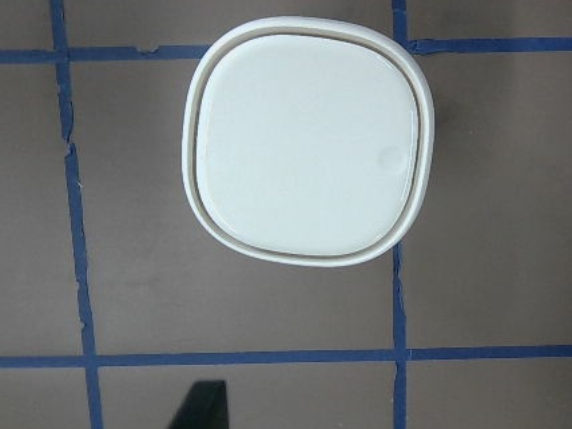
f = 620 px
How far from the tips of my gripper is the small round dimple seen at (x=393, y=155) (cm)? 17.1
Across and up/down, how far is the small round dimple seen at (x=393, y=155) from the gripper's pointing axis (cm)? right: 0.1, then up: 4.9
